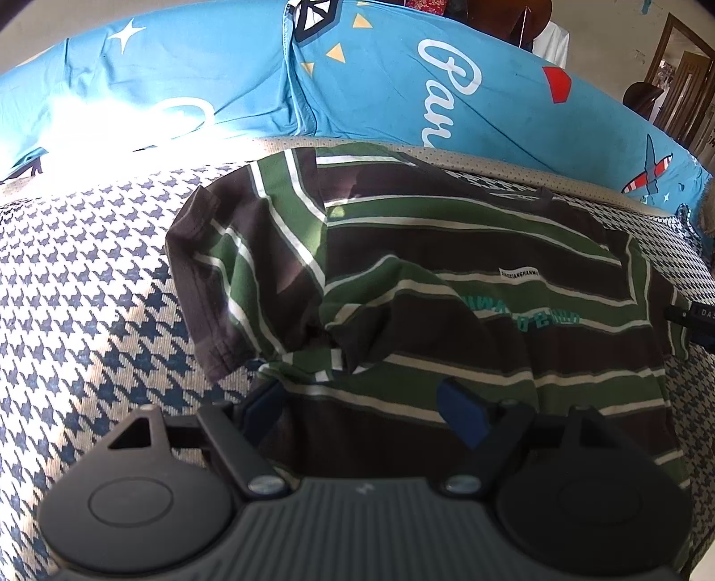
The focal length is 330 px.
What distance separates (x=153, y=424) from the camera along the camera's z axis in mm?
78

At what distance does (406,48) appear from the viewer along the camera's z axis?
272mm

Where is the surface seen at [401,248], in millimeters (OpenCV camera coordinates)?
(26, -41, 233)

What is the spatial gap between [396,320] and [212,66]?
1.001 feet

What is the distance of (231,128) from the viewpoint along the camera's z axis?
288 millimetres

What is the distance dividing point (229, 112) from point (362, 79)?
0.140m

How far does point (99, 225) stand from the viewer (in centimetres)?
21.3

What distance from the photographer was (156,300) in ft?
0.619

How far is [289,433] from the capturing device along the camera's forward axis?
155mm

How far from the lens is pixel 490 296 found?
0.763 ft

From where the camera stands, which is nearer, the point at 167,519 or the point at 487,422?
the point at 167,519

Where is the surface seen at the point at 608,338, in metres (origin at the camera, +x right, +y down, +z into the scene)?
(0.215, 0.028, 0.235)

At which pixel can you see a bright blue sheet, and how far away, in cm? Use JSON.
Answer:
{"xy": [214, 85], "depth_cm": 25.4}

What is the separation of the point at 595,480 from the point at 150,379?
0.675 feet

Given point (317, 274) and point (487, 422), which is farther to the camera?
point (317, 274)

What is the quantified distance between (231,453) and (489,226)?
263 mm

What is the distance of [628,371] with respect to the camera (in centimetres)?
21.1

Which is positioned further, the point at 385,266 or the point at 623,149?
the point at 623,149
